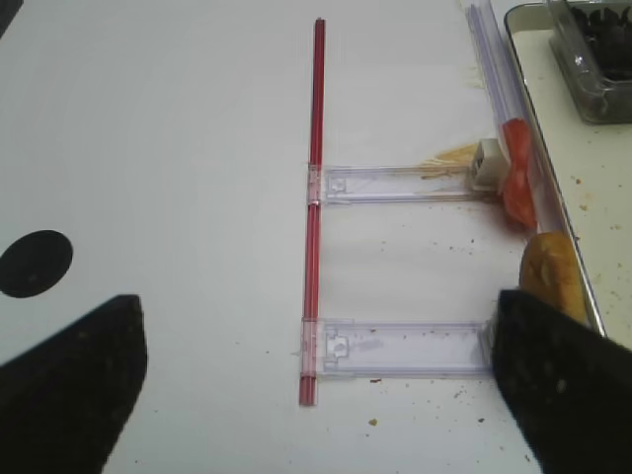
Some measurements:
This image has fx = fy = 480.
the spot at pixel x=579, y=446 camera distance = 8.6 centimeters
foreground pick, the spot at pixel x=57, y=330 vs the spot at pixel x=503, y=431 = The spot at pixel x=503, y=431
depth of the spot at pixel x=389, y=319 = 34.1 centimeters
closer one (the spot at pixel x=163, y=15, the spot at pixel x=224, y=190) = The spot at pixel x=224, y=190
